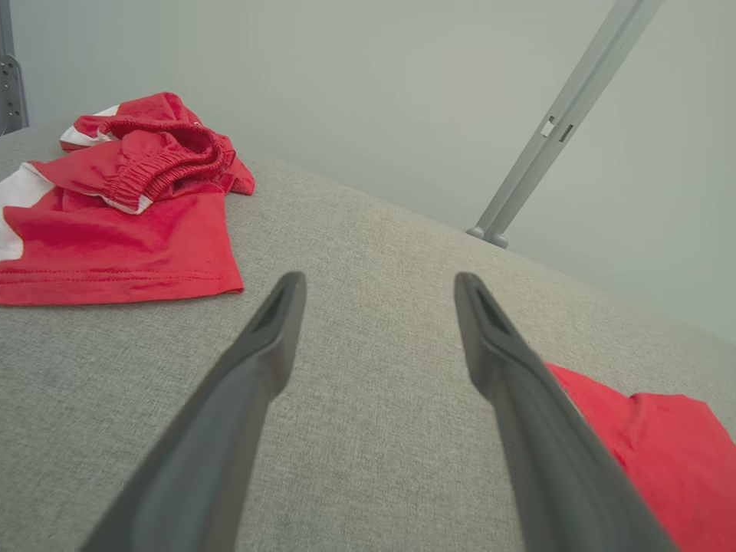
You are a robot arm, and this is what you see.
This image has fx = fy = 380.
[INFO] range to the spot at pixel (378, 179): 29 inches
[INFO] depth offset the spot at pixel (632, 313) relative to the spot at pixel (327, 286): 7 inches
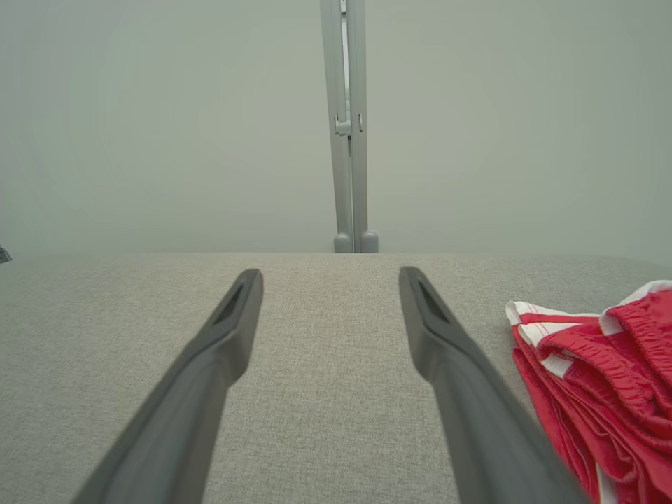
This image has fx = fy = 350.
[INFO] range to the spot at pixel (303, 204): 30 inches
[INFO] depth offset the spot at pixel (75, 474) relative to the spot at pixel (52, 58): -17 inches
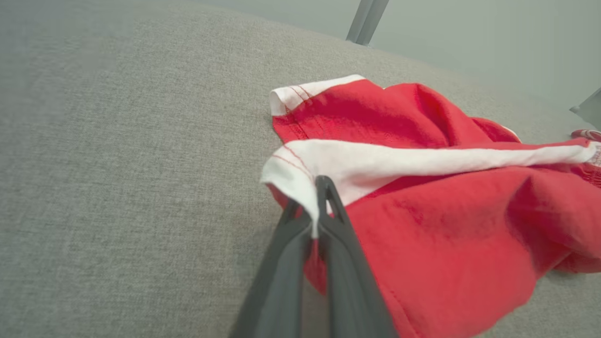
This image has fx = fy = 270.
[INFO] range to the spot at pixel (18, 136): 5 inches
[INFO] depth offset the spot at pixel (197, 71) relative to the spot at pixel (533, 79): -24 inches
